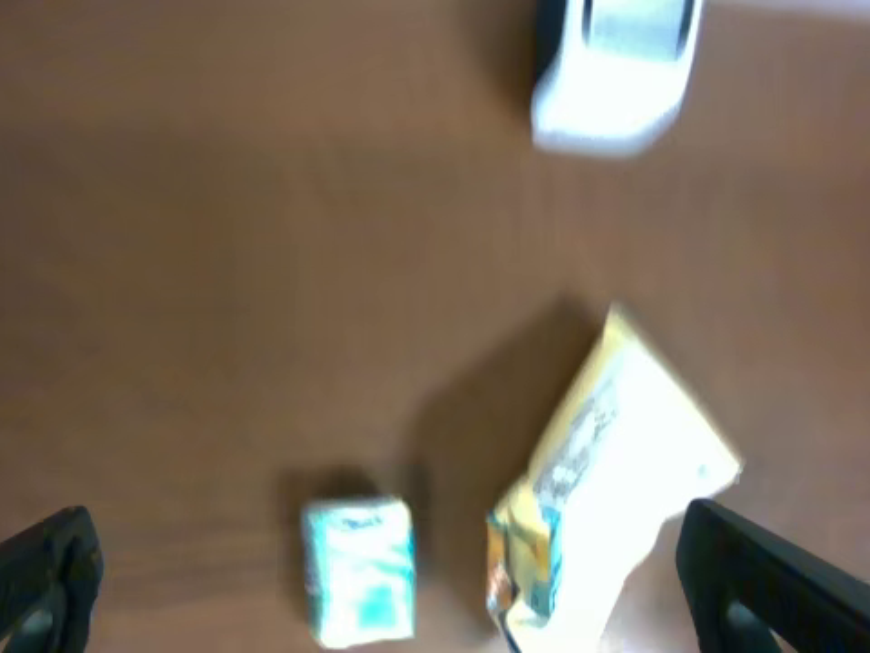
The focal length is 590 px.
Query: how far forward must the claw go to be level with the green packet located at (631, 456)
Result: Moving straight along its axis, the tool tip reaches the level of the green packet located at (631, 456) after 188 millimetres.
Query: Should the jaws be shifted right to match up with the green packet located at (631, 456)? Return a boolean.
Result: true
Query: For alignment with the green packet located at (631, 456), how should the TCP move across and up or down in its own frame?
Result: To line the gripper up with the green packet located at (631, 456) in its own frame, it should move 131 millimetres right and 133 millimetres down.
